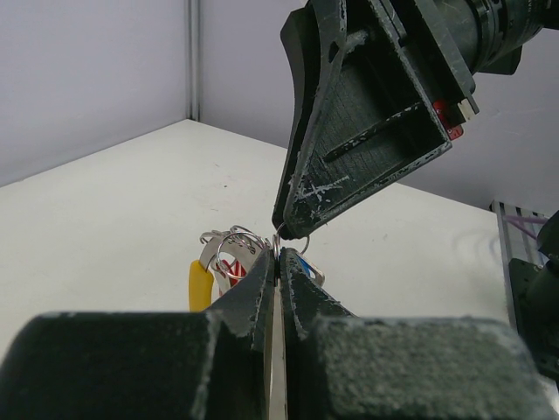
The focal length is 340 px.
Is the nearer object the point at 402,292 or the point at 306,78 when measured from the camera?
the point at 306,78

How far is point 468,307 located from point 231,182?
15.76 inches

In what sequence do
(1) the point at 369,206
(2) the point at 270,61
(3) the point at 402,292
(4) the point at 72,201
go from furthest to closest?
1. (2) the point at 270,61
2. (1) the point at 369,206
3. (4) the point at 72,201
4. (3) the point at 402,292

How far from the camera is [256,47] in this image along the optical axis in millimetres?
740

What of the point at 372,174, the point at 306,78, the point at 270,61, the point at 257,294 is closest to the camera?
the point at 257,294

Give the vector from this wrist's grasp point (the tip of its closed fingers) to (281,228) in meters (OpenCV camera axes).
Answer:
(0.001, -0.011, 0.011)

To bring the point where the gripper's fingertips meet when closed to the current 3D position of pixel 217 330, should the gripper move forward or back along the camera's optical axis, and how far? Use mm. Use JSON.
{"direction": "back", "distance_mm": 115}

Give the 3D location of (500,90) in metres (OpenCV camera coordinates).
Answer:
(0.381, -0.211, 0.583)

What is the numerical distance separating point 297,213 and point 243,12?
2.354ft

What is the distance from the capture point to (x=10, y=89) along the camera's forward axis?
1.637ft

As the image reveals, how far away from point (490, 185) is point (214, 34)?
0.667 metres

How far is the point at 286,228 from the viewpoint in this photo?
0.160 m

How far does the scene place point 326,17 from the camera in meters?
0.150

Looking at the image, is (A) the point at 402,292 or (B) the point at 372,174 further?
(A) the point at 402,292

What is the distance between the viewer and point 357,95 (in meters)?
0.155

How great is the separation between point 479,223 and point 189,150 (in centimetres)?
55.2

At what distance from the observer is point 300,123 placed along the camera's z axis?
172 mm

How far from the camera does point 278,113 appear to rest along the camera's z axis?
2.575 ft

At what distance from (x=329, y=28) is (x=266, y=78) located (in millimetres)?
651

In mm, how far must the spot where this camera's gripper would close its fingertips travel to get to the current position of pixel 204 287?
51

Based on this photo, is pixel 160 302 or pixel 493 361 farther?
pixel 160 302

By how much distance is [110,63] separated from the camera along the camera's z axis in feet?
2.064

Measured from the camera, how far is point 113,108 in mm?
667

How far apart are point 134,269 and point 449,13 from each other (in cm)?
38.2

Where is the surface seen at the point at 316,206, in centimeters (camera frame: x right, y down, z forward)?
(1.6, -0.3, 14.8)

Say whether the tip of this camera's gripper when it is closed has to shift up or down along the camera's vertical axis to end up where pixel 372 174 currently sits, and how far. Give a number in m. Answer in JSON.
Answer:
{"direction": "up", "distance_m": 0.036}

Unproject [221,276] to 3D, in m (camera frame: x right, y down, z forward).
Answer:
(-0.028, 0.030, 0.164)
